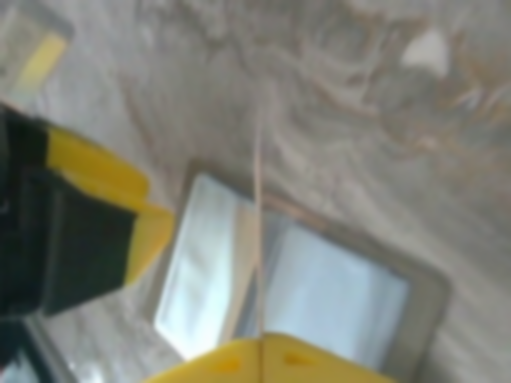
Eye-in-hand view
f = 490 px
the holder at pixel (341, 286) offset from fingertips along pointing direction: 10.2 cm
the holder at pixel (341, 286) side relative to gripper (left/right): right
